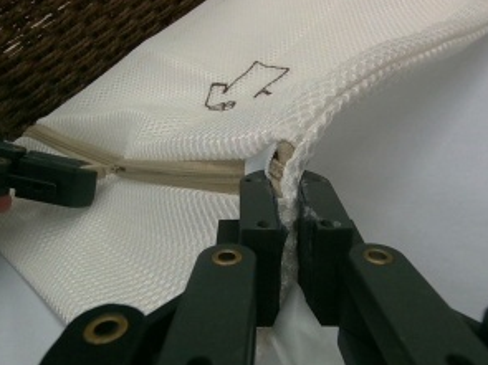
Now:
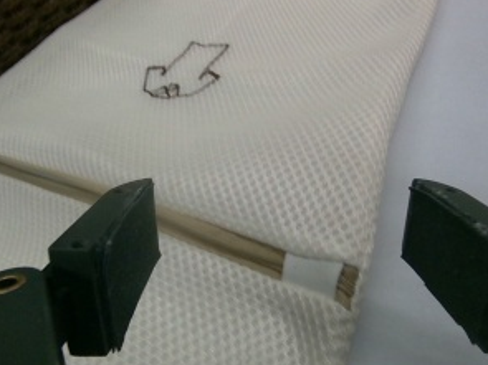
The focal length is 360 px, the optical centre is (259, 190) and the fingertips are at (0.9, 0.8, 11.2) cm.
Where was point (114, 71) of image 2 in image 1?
[183, 85]
